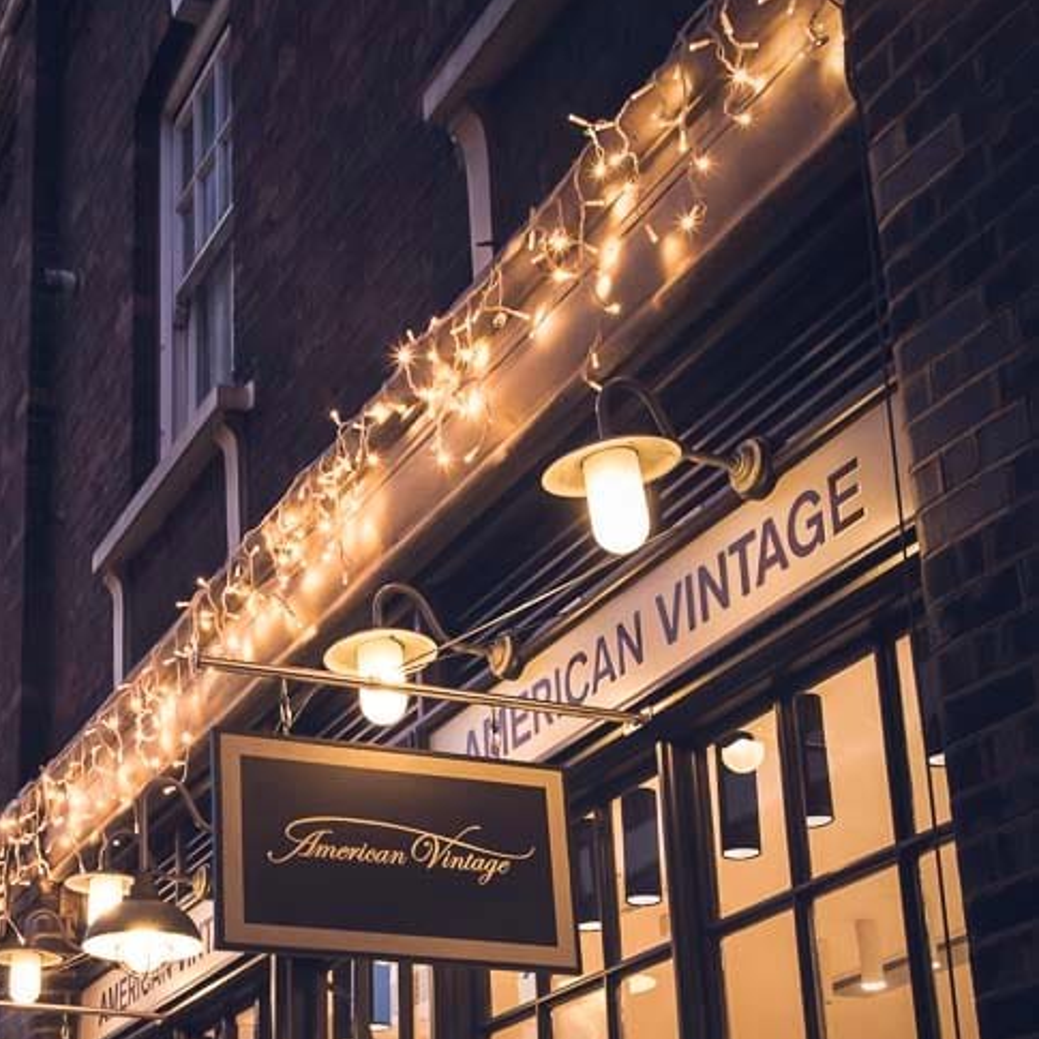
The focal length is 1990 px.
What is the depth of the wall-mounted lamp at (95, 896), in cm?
691.4
